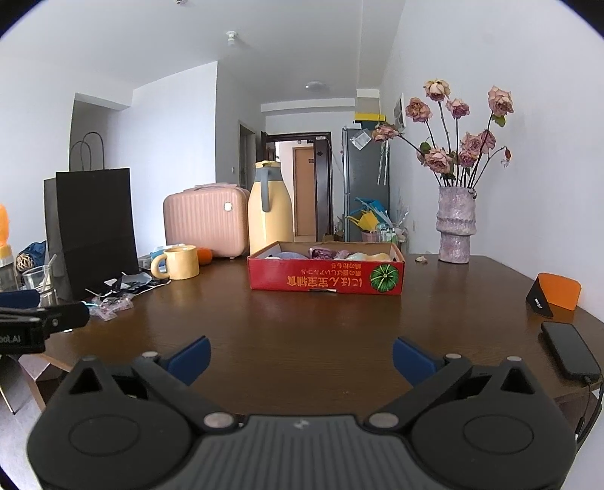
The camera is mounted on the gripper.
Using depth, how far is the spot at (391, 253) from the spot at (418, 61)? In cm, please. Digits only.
170.6
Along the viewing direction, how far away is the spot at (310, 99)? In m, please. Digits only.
4.144
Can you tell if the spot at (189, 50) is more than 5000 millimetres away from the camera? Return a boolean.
False
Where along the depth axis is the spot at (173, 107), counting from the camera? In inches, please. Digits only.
108.4
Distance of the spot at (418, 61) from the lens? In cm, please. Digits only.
143.3
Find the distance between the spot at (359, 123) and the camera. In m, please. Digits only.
3.068
